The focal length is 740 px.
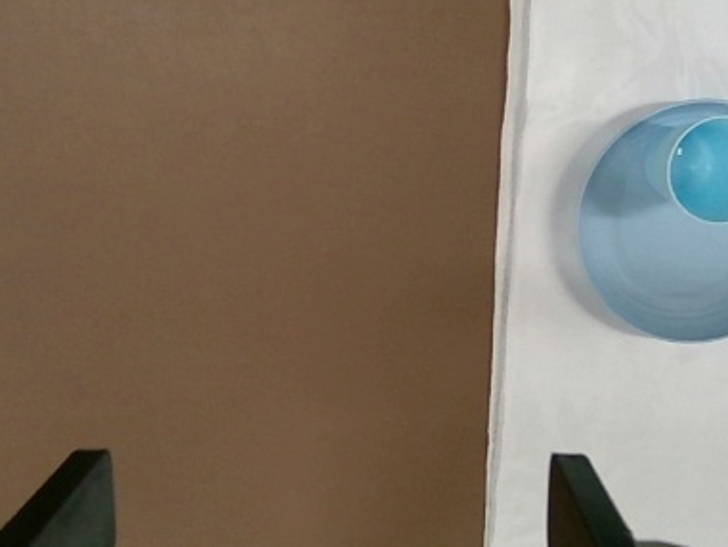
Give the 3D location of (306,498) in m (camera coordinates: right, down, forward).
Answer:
(-0.052, 0.202, 0.689)

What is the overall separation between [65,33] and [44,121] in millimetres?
75

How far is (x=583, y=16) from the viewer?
0.573 metres

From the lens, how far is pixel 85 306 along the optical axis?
0.652 metres

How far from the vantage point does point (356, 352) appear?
653mm

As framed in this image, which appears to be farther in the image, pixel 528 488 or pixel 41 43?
pixel 528 488

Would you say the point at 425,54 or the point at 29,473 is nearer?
the point at 425,54

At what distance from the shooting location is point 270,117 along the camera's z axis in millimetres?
606

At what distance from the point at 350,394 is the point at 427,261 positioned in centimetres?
13.8

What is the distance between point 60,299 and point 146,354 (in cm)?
8.9

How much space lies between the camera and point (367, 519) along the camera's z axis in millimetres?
691

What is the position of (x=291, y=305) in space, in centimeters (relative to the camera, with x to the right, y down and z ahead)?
(-6.2, 2.6, 64.5)

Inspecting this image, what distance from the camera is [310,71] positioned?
595mm

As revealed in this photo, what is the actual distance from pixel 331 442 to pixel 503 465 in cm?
15.5

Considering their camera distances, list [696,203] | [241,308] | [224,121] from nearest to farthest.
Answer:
[696,203], [224,121], [241,308]

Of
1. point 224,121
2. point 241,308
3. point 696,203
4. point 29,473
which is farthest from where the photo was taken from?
point 29,473

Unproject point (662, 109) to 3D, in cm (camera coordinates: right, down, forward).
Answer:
(24.2, -13.3, 58.7)

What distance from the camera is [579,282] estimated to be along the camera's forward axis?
0.628m

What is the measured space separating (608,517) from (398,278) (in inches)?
20.08

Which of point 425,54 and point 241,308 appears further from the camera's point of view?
point 241,308

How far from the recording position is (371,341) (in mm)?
650

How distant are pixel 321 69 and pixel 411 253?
17.0cm

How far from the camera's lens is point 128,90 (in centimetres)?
60.5
